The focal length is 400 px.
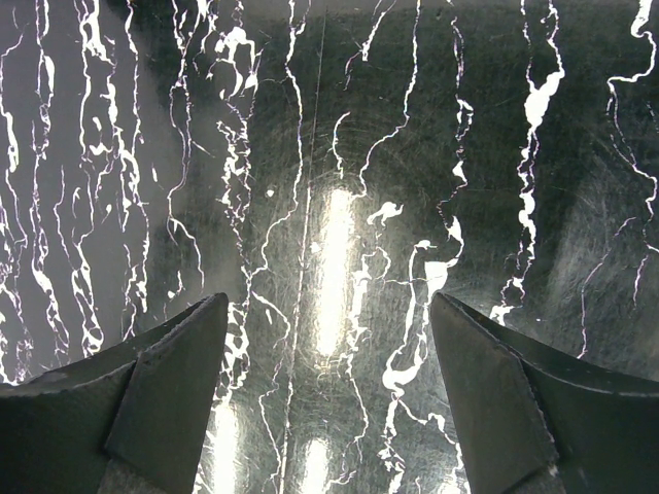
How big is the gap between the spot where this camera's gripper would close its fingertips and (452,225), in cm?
11.7

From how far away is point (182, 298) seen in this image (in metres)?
0.32

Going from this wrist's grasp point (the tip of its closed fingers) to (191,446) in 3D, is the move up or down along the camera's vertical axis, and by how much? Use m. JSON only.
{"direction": "down", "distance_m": 0.035}

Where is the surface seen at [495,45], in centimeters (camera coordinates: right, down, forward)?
(8.5, -10.8, 21.1)

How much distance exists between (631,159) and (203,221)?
26.7 cm

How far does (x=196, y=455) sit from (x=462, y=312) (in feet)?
0.29

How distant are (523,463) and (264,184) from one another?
23.2 centimetres

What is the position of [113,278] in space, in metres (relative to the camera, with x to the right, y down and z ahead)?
(-0.190, 0.023, 0.346)

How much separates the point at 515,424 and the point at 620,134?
0.597 ft

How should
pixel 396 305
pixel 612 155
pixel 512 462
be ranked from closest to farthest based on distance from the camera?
pixel 512 462
pixel 612 155
pixel 396 305

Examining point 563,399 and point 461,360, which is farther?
point 461,360

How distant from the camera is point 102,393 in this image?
6.9 cm

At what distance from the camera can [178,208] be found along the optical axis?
1.006 ft

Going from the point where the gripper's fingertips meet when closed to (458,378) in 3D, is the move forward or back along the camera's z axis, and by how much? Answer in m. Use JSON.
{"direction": "back", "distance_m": 0.030}

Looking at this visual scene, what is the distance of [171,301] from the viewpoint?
0.33 metres

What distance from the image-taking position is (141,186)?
12.44 inches

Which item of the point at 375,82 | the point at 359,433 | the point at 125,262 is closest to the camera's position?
the point at 375,82

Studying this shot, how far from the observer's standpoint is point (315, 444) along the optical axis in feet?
0.98

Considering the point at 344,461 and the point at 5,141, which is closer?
the point at 344,461

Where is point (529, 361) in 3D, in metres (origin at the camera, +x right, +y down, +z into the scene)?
(0.041, 0.023, 0.084)

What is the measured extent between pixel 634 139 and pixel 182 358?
0.22m

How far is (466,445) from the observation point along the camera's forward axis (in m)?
0.11

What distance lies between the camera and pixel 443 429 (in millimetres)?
260

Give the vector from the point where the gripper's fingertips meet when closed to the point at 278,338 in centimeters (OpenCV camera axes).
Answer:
(-3.8, 4.4, 14.5)

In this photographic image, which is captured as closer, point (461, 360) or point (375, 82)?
point (461, 360)

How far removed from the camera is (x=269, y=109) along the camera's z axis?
0.867ft

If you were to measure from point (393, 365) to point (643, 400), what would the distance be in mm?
224
